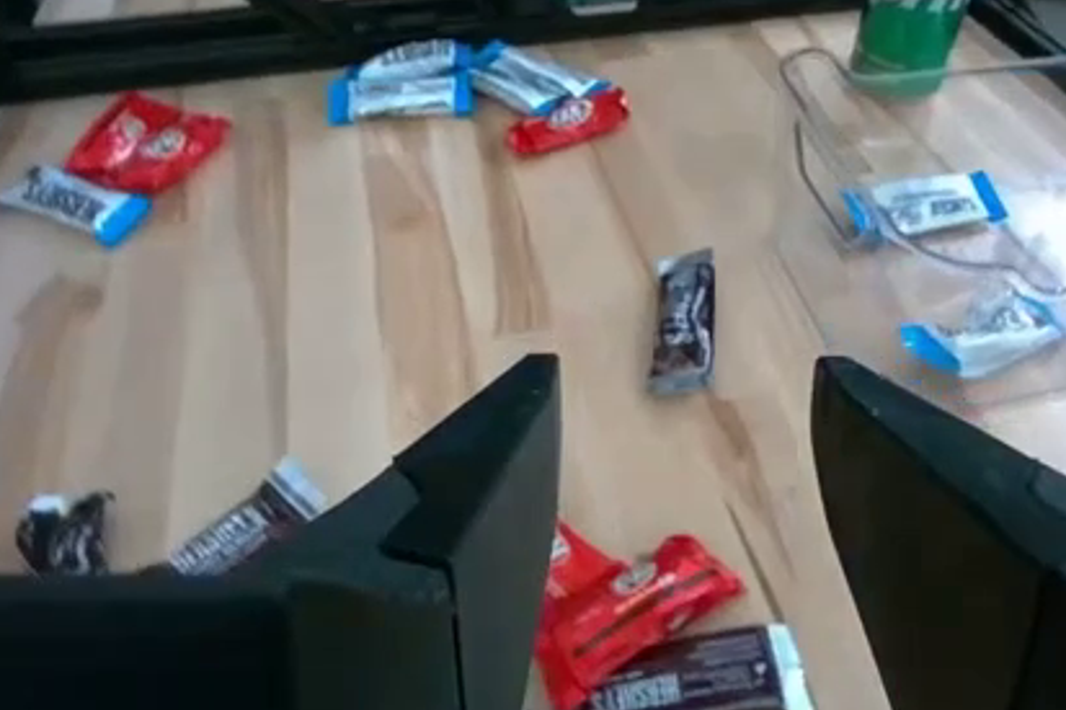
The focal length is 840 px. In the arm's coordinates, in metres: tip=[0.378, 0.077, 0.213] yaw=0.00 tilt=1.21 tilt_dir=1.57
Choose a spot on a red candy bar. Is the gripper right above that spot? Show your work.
Red candy bar: at (584, 120)
Where the gripper would land: below the picture
Offset right in the picture ≈ -0.041 m
Offset up in the picture ≈ 0.393 m
Picture right, in the arm's axes = (cos(yaw), sin(yaw)) = (cos(0.00), sin(0.00)) = (1.000, 0.000)
Picture up, in the arm's axes = (-sin(yaw), cos(yaw)) = (0.000, 1.000)
Move = offset right × picture right + offset up × picture up = -0.041 × (1.000, 0.000) + 0.393 × (0.000, 1.000) = (-0.041, 0.393) m
New position = tip + move = (0.378, 0.077) + (-0.041, 0.393) = (0.337, 0.470) m
Distance to move = √((-0.041)² + 0.393²) = 0.395 m
Lined up (within 0.02 m)? 0.395 ≥ 0.02, so no
